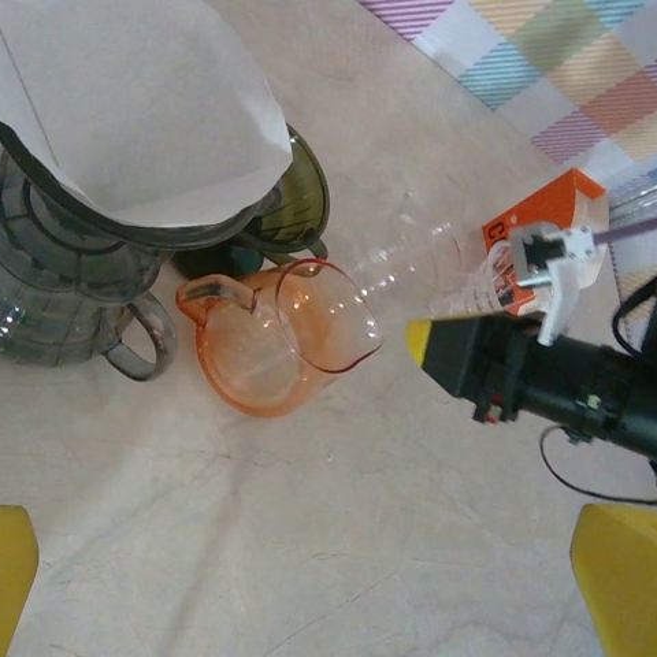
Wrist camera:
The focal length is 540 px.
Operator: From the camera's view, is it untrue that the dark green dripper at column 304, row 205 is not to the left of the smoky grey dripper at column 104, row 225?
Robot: no
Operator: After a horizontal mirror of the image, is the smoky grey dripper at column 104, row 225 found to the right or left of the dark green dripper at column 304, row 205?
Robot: right
